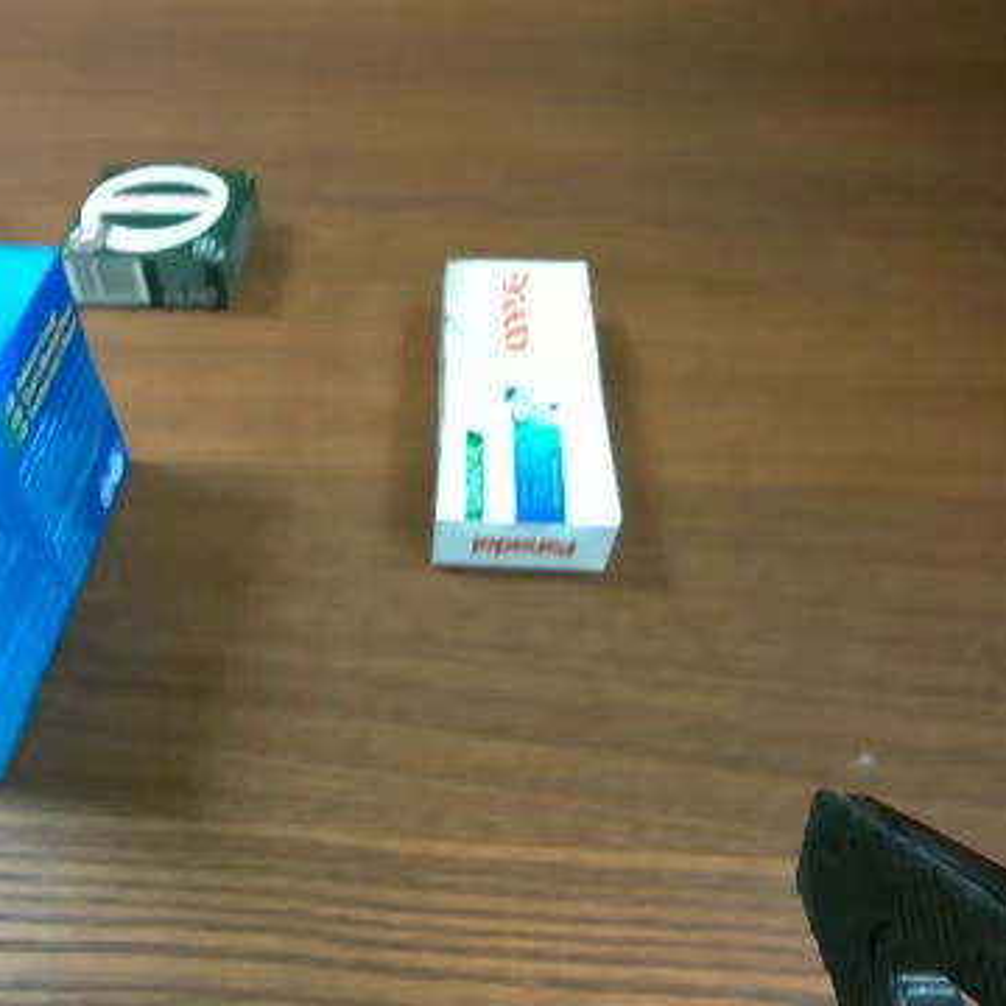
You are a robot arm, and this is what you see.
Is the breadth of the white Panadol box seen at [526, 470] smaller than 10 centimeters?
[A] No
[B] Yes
[B]
